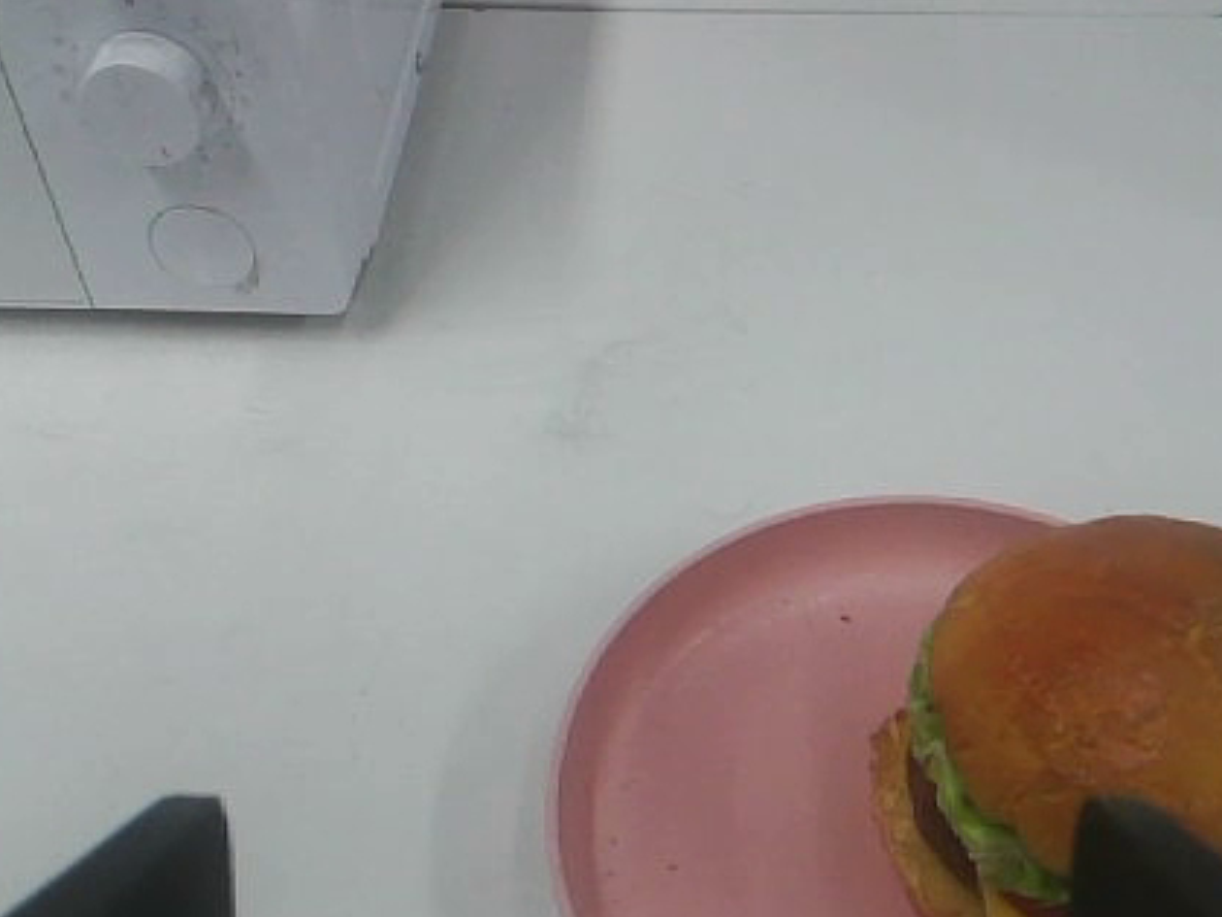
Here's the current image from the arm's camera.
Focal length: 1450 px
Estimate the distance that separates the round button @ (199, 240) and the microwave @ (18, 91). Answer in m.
0.071

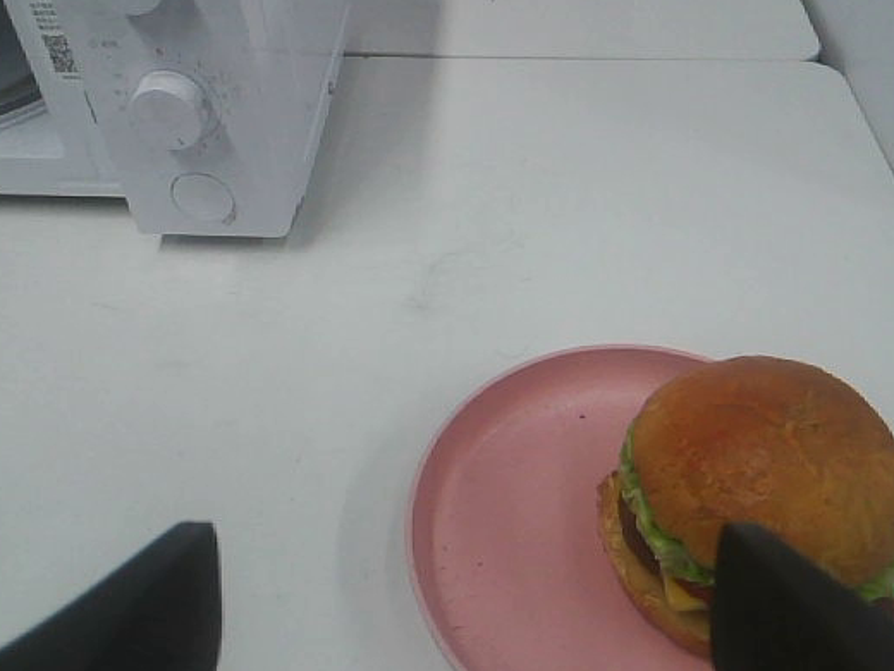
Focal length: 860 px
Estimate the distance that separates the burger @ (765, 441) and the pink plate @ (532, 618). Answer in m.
0.130

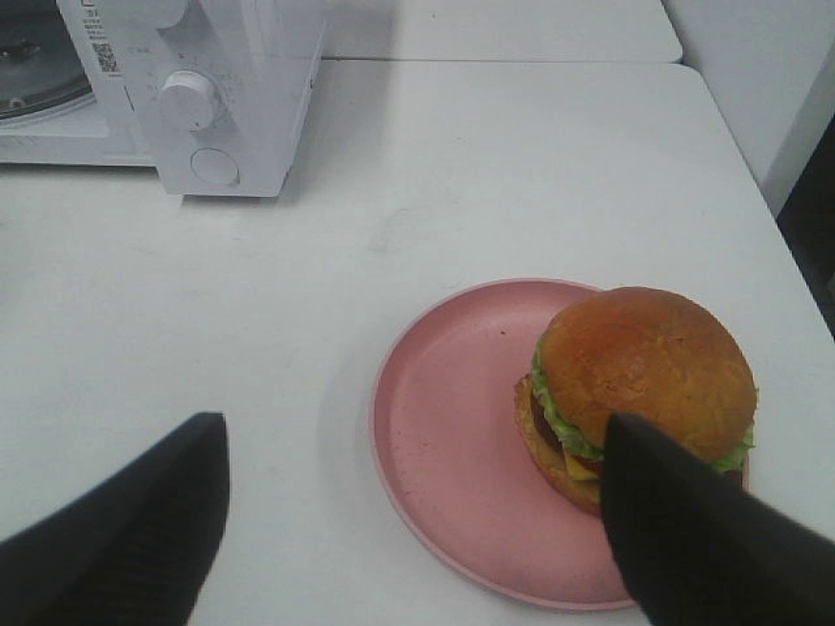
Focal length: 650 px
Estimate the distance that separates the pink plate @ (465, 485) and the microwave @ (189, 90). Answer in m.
0.310

